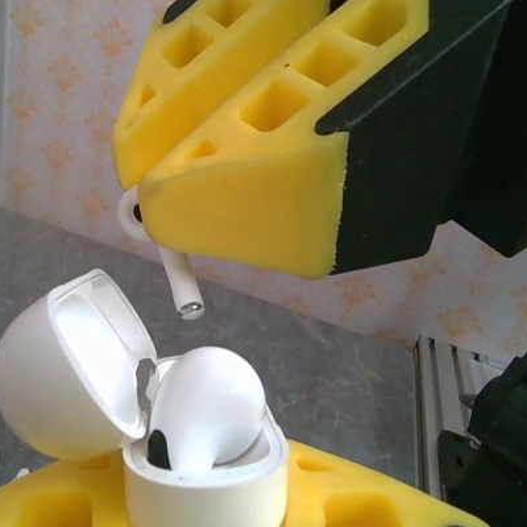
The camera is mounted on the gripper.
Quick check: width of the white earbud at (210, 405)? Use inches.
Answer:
0.6 inches
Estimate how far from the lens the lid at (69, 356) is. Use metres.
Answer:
0.056 metres
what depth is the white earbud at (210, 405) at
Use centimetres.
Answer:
6.4 centimetres
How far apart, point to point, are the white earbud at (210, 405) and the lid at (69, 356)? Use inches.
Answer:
0.7 inches
